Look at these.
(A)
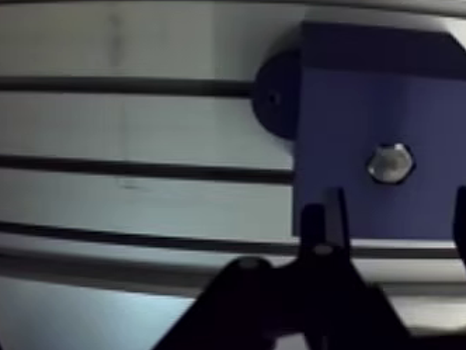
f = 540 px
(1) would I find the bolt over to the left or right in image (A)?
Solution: Right
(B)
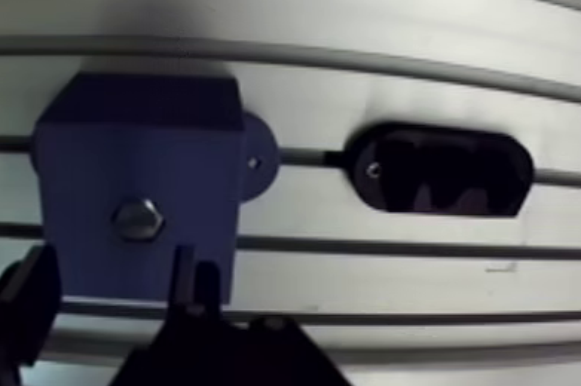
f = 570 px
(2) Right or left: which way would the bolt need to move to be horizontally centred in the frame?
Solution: Right
